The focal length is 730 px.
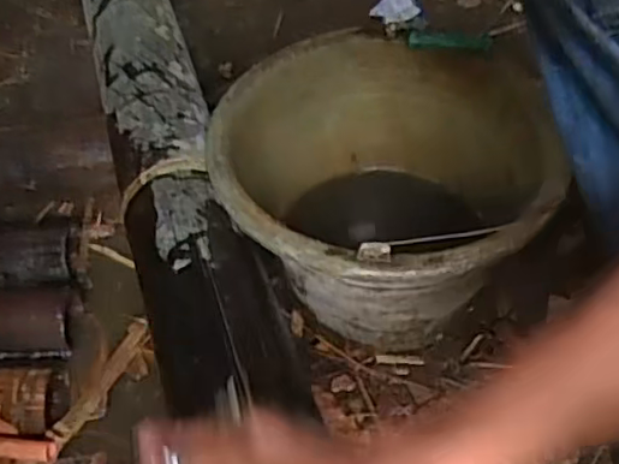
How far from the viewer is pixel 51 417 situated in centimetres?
67.2

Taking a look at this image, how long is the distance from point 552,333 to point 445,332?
0.35 metres

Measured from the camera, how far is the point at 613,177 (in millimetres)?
455

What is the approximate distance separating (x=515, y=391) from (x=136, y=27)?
1.798 feet

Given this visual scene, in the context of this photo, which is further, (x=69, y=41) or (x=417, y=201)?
(x=69, y=41)

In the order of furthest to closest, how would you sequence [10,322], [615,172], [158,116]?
[10,322] → [158,116] → [615,172]

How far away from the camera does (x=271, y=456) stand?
36.9 cm

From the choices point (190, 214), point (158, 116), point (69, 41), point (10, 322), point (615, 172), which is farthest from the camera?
point (69, 41)

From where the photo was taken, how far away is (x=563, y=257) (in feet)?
2.28

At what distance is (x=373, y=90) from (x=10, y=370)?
42.2 cm

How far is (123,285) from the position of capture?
2.520 ft

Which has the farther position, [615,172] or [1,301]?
[1,301]

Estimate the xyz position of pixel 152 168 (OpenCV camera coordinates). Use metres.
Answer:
(-0.124, -0.050, 0.589)

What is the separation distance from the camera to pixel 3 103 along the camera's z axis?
0.99 meters

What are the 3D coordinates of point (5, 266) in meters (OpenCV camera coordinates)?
(-0.307, 0.035, 0.763)

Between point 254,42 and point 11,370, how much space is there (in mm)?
564

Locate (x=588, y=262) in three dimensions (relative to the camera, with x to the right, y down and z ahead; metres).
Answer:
(0.266, 0.029, 0.687)

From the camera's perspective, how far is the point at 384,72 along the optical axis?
0.69 metres

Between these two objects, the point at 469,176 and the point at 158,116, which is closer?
the point at 158,116

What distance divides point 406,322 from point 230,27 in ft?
2.00

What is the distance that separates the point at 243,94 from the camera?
24.58 inches

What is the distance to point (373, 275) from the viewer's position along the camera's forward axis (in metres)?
0.51

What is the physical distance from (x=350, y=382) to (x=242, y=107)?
0.27 metres
